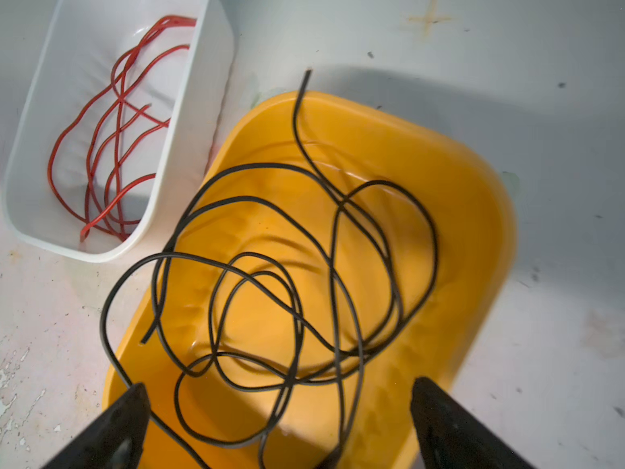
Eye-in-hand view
### Suppose someone pokes the white tub at column 102, row 18 so it slides left in the picture; does it go toward the centre or away from the centre of the frame?
Away from the centre.

### Is a rightward sweep from the image centre the one that risks meeting the white tub at column 102, row 18?
No.

